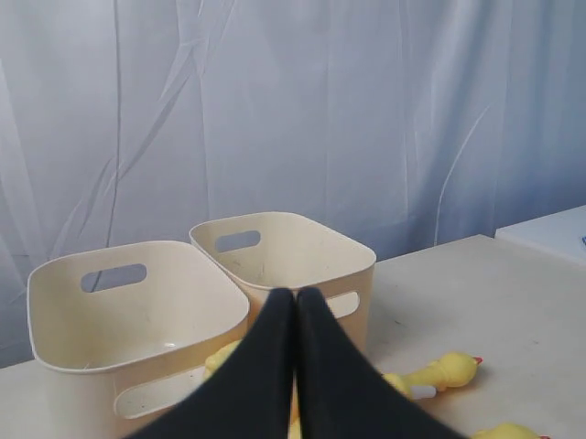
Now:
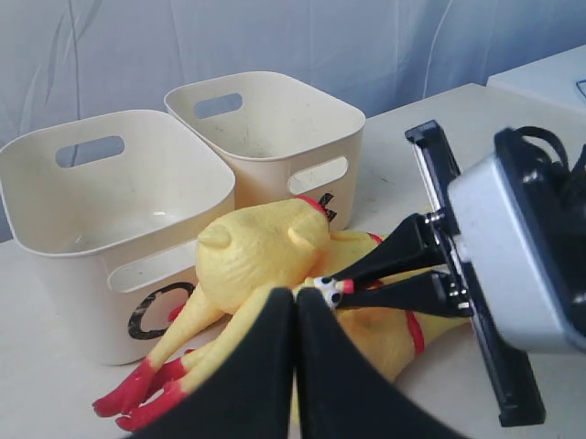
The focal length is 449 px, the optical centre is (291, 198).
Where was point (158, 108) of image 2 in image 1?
[183, 240]
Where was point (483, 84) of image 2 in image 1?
[491, 236]
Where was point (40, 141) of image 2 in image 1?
[71, 265]
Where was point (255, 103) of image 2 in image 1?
[272, 240]
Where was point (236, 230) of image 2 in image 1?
hidden
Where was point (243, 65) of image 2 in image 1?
[263, 207]
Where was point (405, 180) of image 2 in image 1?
[418, 323]
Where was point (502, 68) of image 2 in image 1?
[509, 222]
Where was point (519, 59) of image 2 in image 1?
[525, 215]
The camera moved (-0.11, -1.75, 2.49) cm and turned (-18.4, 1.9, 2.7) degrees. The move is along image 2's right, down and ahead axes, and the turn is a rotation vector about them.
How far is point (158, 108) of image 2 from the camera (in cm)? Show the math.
Same point in image 1: (183, 240)
Lens distortion: small
Corrected for the turn = (183, 240) rotated by (18.4, -1.9, -2.7) degrees = (163, 99)
Disparity in y = 99 - 108 = -9 px, too small to triangulate
Depth by eye ≈ 74.5 cm
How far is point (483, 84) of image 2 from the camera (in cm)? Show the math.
Same point in image 1: (491, 236)
Lens distortion: small
Corrected for the turn = (491, 236) rotated by (18.4, -1.9, -2.7) degrees = (477, 81)
Disparity in x = 477 - 483 = -6 px, too small to triangulate
Depth by eye ≈ 108.5 cm
